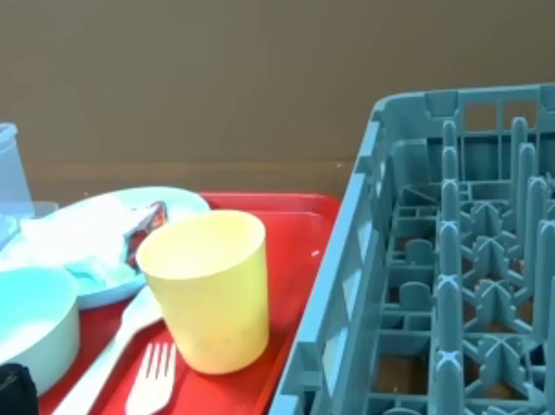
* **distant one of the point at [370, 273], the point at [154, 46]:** The point at [154, 46].
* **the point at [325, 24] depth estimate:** 59.1 cm.
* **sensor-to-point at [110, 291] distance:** 45.5 cm.
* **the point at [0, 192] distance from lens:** 58.1 cm.
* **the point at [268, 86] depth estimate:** 64.5 cm.
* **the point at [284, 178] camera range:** 63.2 cm.
